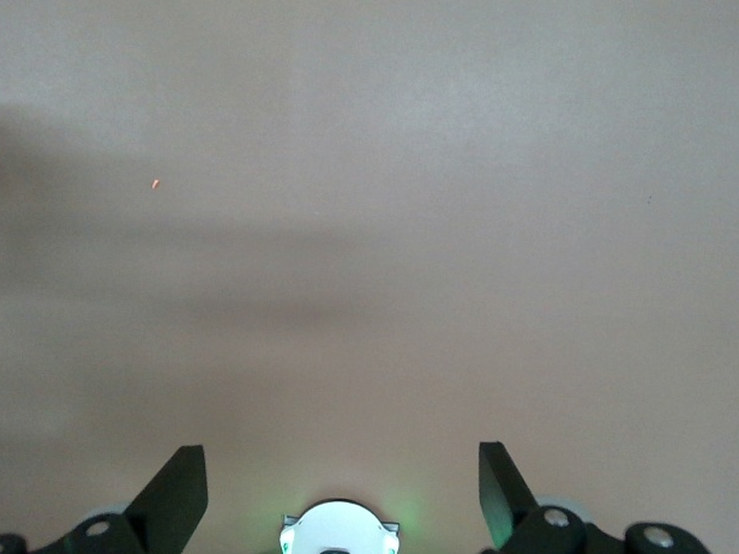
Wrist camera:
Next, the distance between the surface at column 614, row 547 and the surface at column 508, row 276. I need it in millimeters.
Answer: 557 millimeters
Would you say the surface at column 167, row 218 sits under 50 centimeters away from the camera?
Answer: no
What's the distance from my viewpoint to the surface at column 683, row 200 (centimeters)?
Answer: 60.3 centimeters
